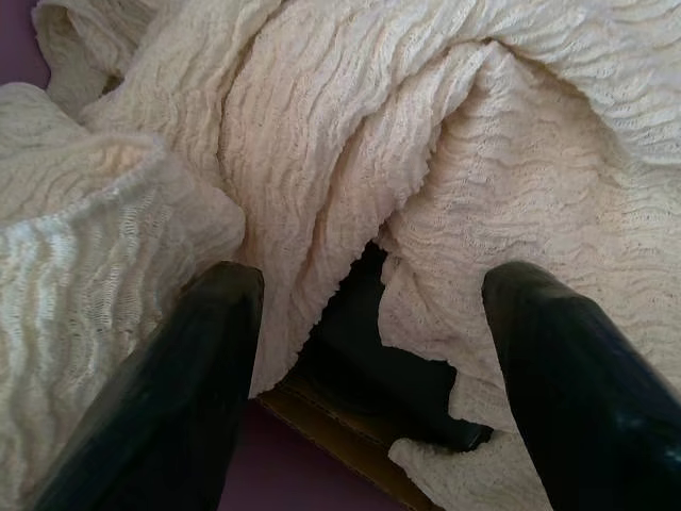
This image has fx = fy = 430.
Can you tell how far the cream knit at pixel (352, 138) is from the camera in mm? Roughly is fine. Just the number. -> 92
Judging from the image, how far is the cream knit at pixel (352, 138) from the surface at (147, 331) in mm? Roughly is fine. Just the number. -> 55
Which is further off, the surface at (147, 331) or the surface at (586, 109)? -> surface at (586, 109)
